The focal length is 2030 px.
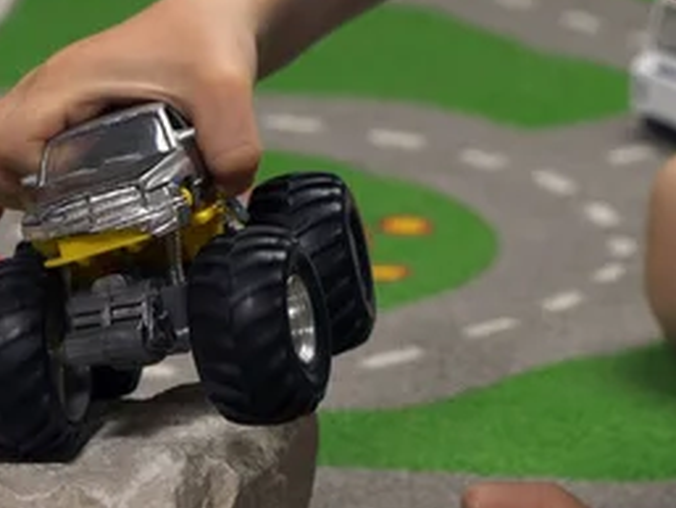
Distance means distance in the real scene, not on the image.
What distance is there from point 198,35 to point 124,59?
0.03 metres

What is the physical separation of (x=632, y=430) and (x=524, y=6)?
25.8 inches

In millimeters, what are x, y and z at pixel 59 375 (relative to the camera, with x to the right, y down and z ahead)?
(-77, 33, 566)

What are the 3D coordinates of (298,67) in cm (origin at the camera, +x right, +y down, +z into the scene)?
(-2, -12, 126)

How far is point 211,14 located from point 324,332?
0.13m

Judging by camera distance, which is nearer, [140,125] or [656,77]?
[140,125]

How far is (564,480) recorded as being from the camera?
76 cm

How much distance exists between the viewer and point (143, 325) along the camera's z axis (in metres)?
0.55

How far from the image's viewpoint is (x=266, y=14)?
687 millimetres

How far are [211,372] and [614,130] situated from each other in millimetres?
669

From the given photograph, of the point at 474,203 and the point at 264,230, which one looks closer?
the point at 264,230

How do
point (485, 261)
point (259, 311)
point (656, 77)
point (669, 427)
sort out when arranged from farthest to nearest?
point (656, 77) → point (485, 261) → point (669, 427) → point (259, 311)

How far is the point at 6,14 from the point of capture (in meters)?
1.34

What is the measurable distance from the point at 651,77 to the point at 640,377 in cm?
33

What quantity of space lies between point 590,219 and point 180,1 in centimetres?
42

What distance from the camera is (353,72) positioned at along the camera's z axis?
125cm

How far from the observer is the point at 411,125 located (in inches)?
45.6

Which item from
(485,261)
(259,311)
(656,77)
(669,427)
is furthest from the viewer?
(656,77)

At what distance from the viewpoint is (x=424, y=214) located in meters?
1.02

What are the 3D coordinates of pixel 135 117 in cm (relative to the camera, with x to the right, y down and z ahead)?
(-6, -4, 57)

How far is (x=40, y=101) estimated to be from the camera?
0.61 meters

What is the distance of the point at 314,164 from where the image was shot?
42.7 inches

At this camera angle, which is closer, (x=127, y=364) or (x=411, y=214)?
(x=127, y=364)
